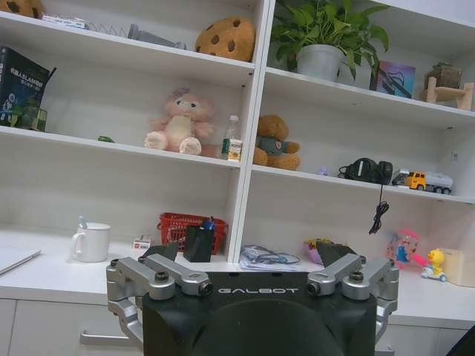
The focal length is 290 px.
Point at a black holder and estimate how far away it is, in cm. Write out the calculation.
Position in the image: (199, 243)
Edges: (185, 242), (212, 246)
Size in pixels = √((212 − 185)² + (246 − 242)²) = 27 px
True size ≈ 9.2 cm
Depth = focal length × true size ÷ size in pixels = 290 × 9.2 ÷ 27 = 98.8 cm
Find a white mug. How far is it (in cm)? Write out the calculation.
Position in the image: (93, 242)
Edges: (88, 262), (93, 222)
Size in pixels = √((93 − 88)² + (262 − 222)²) = 40 px
True size ≈ 10.9 cm
Depth = focal length × true size ÷ size in pixels = 290 × 10.9 ÷ 40 = 79.0 cm
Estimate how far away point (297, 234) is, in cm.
128.6
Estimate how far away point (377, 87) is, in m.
1.166
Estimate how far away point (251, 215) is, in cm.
125.5
